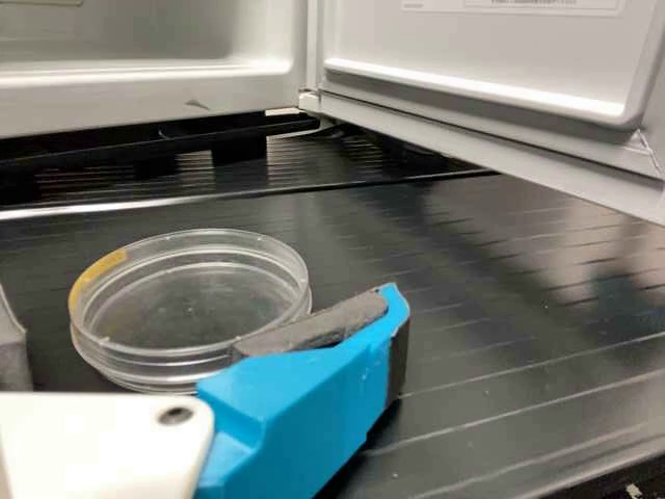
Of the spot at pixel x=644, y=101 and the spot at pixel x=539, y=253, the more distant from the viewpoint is the spot at pixel x=539, y=253.
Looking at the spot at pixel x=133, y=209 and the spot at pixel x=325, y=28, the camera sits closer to the spot at pixel x=133, y=209.
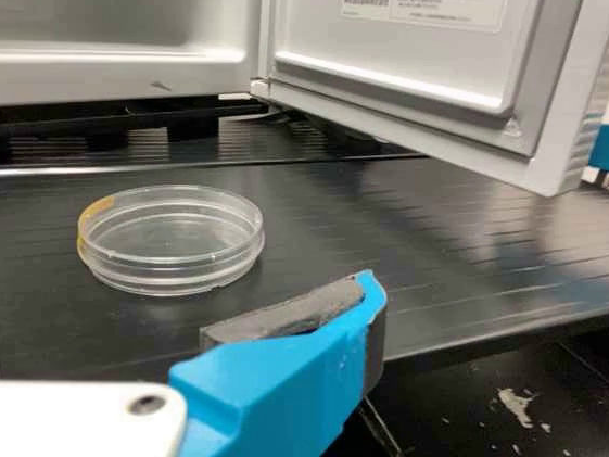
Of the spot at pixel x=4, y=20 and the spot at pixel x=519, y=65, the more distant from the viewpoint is the spot at pixel x=4, y=20.
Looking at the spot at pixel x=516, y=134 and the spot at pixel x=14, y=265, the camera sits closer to the spot at pixel x=14, y=265.
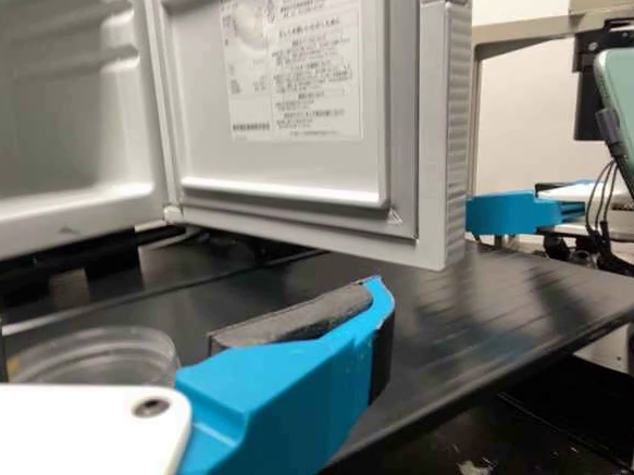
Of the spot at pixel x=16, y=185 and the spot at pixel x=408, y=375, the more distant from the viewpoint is the spot at pixel x=16, y=185.
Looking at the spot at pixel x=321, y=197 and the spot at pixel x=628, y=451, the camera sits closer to the spot at pixel x=321, y=197.
